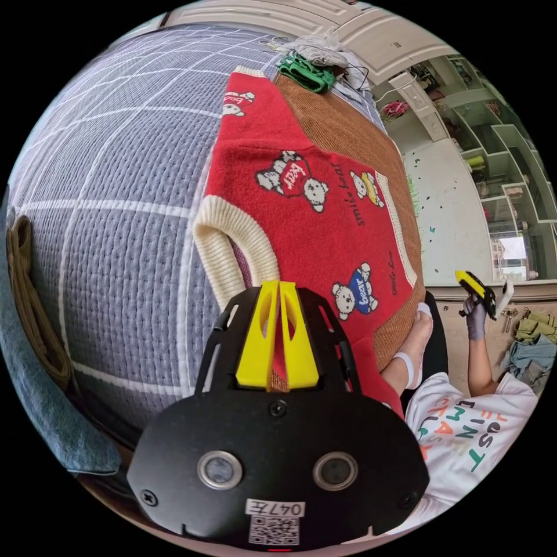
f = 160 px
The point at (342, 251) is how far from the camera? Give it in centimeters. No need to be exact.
42 cm
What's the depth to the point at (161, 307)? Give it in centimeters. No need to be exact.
23 cm
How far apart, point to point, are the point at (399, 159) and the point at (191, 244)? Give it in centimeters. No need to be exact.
142 cm
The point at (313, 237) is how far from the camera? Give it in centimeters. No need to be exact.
37 cm
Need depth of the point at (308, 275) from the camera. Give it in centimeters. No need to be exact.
36 cm
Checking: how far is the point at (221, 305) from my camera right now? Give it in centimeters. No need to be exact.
26 cm
